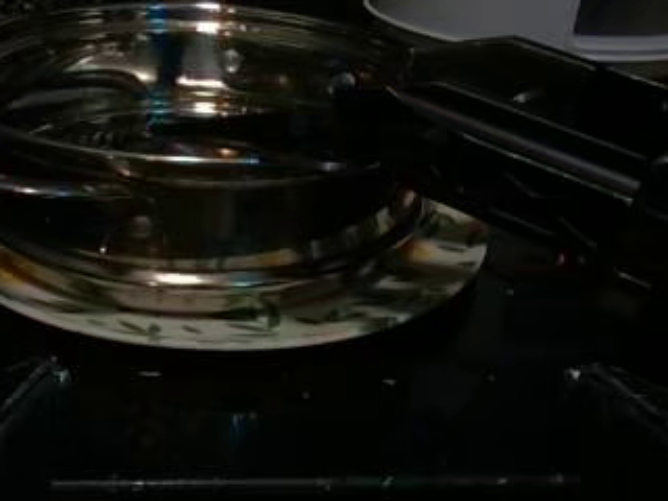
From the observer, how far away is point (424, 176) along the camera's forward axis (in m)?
0.221

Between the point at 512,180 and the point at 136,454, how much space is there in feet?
0.357

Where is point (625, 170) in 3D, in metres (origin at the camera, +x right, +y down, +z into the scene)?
(0.062, -0.017, 0.188)

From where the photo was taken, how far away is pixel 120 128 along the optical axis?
295 millimetres

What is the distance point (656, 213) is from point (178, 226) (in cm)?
11.6

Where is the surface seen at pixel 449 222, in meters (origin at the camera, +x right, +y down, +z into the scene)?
(0.038, -0.009, 0.287)

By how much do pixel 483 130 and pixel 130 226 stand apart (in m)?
0.095

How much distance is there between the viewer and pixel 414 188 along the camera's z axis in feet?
0.746

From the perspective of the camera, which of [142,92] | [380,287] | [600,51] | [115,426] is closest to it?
[115,426]

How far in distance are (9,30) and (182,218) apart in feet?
0.370

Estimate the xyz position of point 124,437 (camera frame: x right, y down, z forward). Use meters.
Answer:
(-0.050, 0.045, 0.197)

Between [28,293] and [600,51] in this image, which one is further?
[600,51]

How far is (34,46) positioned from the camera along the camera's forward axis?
287 millimetres

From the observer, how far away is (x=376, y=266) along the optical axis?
0.850 ft

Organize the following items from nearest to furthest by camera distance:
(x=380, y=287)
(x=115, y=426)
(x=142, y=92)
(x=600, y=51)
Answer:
(x=115, y=426), (x=380, y=287), (x=142, y=92), (x=600, y=51)

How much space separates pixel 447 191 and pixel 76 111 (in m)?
0.143

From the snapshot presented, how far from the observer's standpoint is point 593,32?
525mm

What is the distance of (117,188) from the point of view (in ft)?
0.718

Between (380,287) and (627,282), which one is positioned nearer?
(627,282)

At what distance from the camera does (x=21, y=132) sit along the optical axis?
0.218 meters

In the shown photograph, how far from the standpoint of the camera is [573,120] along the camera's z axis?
0.214m

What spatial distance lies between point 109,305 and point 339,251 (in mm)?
67

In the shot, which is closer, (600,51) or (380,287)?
(380,287)
